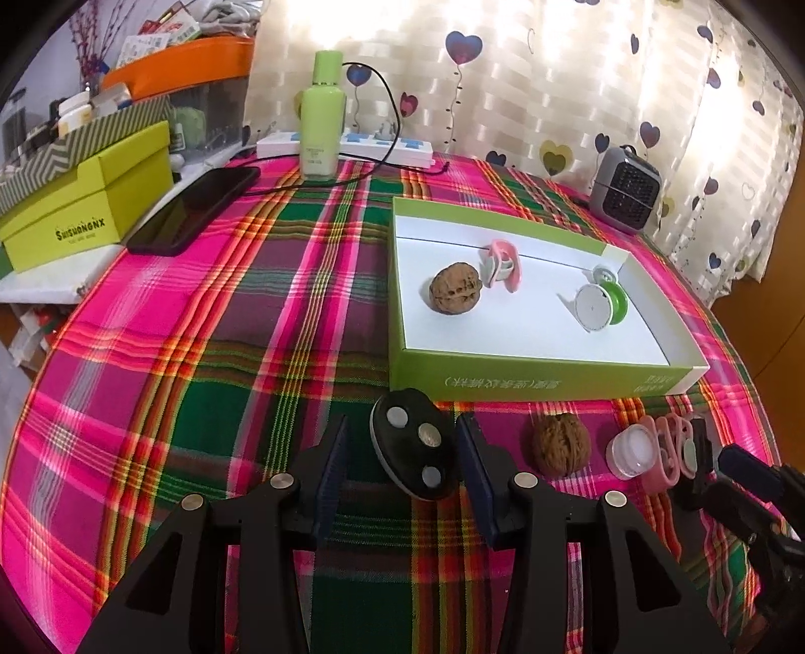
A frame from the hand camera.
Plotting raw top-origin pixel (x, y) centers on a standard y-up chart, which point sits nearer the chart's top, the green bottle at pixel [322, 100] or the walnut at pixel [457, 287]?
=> the walnut
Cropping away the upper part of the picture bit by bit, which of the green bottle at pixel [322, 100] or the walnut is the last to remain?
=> the walnut
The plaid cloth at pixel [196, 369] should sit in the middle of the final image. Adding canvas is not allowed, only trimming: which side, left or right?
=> right
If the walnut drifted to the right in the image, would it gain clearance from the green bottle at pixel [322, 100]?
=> yes
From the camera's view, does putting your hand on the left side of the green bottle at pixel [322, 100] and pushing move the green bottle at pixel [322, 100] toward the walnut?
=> yes
